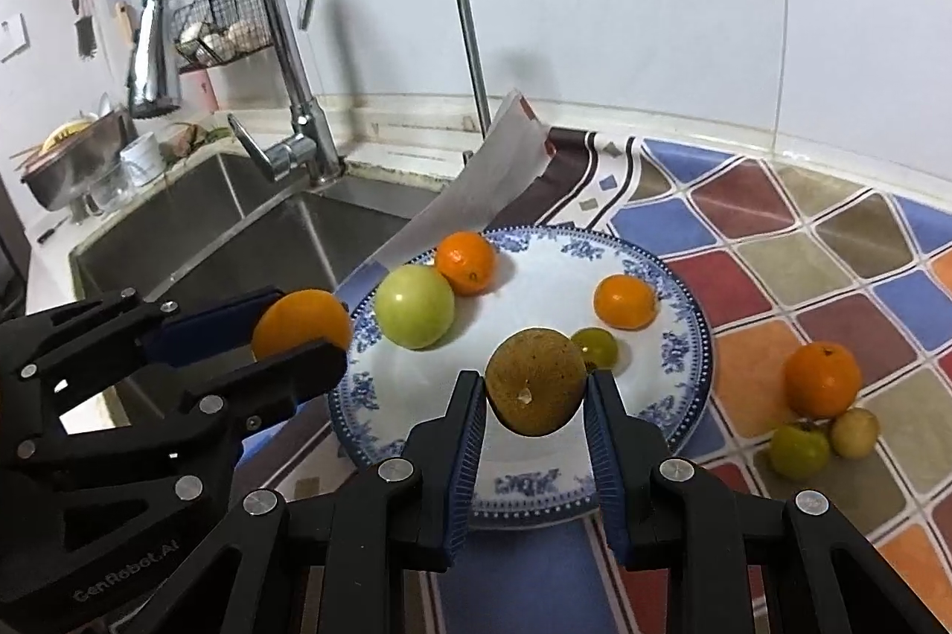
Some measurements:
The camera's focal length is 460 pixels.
Between the counter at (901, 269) and the green apple at (414, 306), how far is it? [mm] Answer in a sentence. The distance is about 353 mm.
What width must the gripper clear to close on the brown fruit? [mm] Tell me briefly. About 26 mm across.
Which is at a greater distance from the camera, the counter or the brown fruit? Tell me briefly. The counter, I'd say.
How far does the camera sit from the green apple? [mm] Tell me briefly. Looks like 253 mm.
